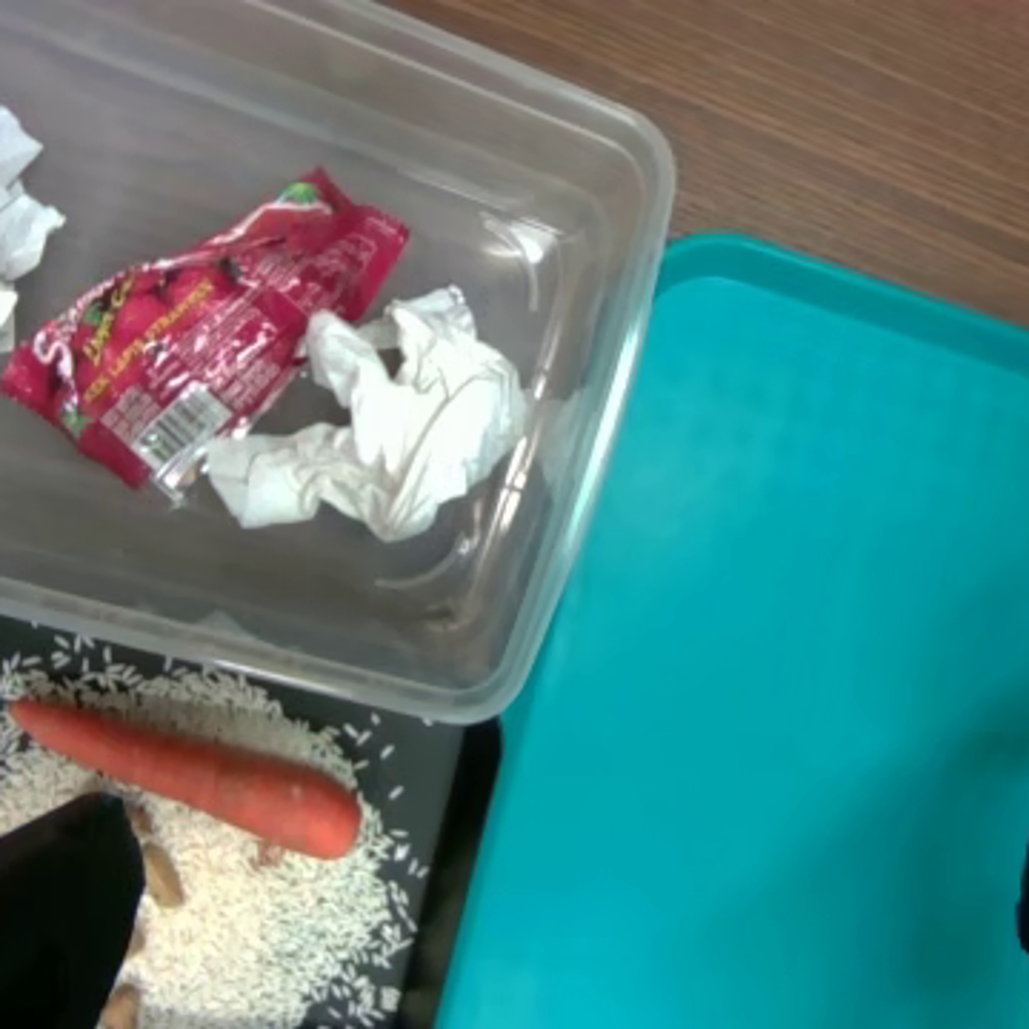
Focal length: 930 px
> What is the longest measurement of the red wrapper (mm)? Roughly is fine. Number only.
123
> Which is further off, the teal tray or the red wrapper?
teal tray
